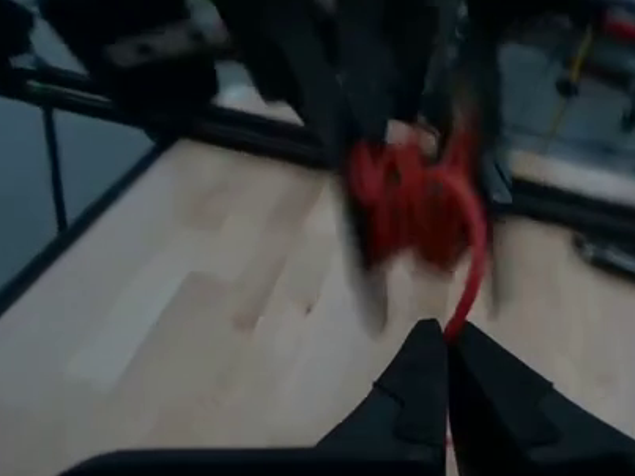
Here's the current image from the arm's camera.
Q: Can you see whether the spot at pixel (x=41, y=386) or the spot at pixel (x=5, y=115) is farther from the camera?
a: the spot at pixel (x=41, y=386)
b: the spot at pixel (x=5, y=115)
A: b
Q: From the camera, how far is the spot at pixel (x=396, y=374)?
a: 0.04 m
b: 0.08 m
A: b
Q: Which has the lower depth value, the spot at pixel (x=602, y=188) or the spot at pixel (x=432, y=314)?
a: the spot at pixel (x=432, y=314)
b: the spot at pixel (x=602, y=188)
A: a
